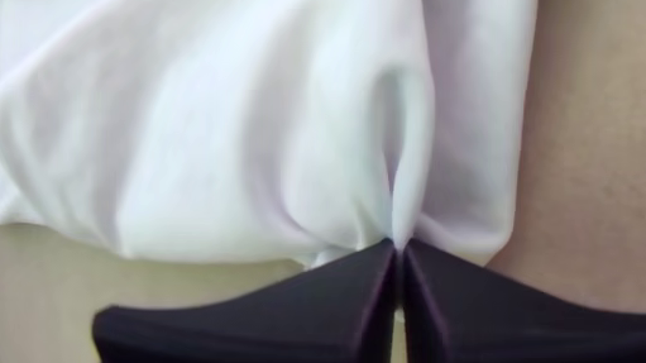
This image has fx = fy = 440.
Operator: Could you estimate how far the spot at pixel column 215, row 6 is from the camera? Use a full sentence.
Robot: The spot at pixel column 215, row 6 is at a depth of 15.0 centimetres.
Operator: the shirt seen at column 238, row 100 further than 9.3 centimetres from cam
Robot: Yes
Operator: Measure the straight-line distance from the shirt seen at column 238, row 100 to the spot at pixel column 215, row 6. Use a full sentence.
Robot: In the real scene, the shirt seen at column 238, row 100 and the spot at pixel column 215, row 6 are separated by 3.9 centimetres, point to point.
Operator: The spot at pixel column 584, row 297 and the spot at pixel column 105, row 235: which of them is farther from the lens? Use a full sentence.
Robot: Checking the spot at pixel column 584, row 297 against the spot at pixel column 105, row 235, the farther from the camera turns out to be the spot at pixel column 105, row 235.
